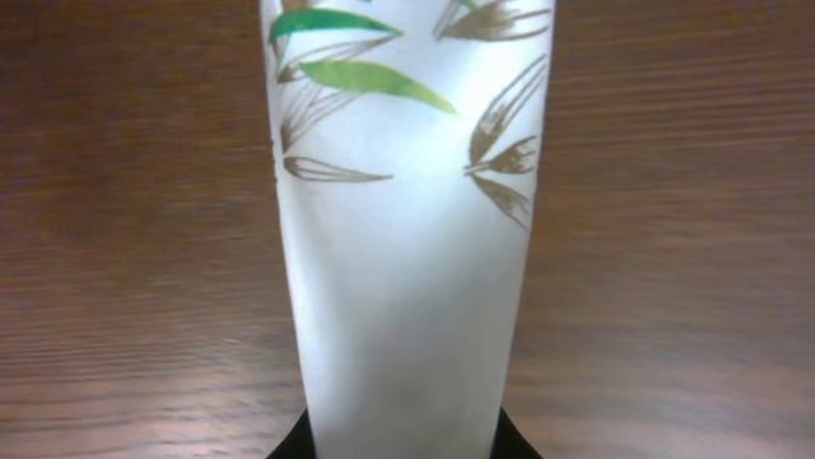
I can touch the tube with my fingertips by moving 0.1 inches to the left, 1.6 inches up and 0.4 inches back.
